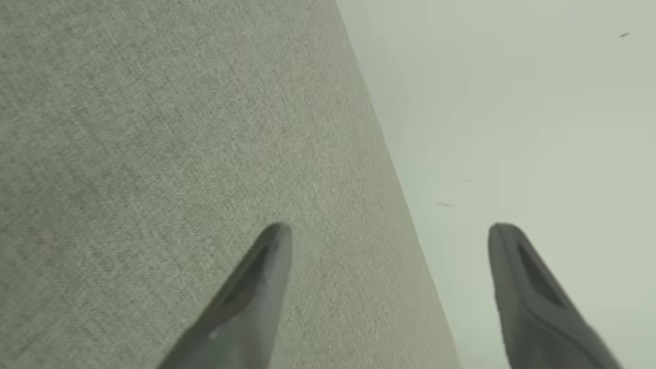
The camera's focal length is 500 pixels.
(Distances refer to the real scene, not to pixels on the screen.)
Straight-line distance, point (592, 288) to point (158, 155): 26.6in.
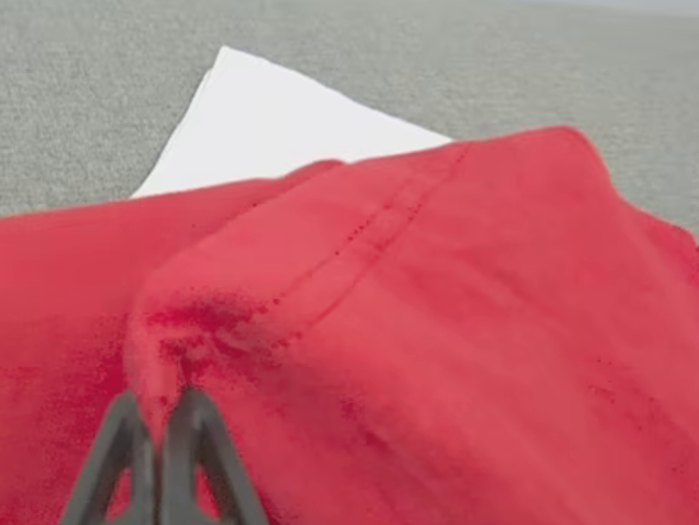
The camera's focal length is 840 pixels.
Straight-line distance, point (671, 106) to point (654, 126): 1.1in.
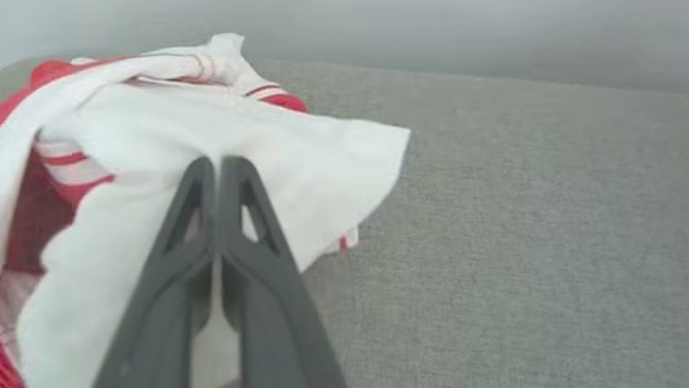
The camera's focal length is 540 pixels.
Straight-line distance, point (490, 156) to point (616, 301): 3.2in.
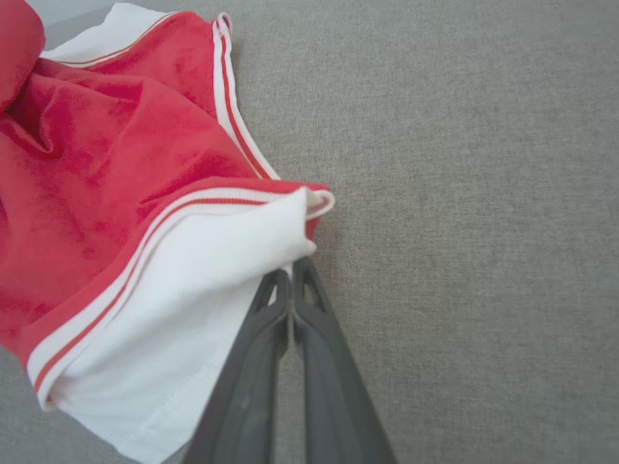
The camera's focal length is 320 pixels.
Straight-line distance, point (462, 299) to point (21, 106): 10.4in.
